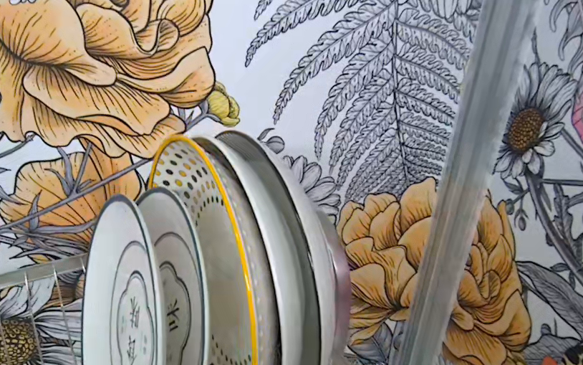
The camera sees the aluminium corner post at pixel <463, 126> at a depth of 56.5 cm.
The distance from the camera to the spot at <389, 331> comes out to 70.9 cm.
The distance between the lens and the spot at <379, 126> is 56.7 cm.
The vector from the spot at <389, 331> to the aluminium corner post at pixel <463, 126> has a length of 30.3 cm.
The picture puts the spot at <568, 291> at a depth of 46.6 cm.
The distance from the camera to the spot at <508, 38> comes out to 51.9 cm.
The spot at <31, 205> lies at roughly 51.4 cm from the camera.
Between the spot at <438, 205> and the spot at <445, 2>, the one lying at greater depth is the spot at <438, 205>.
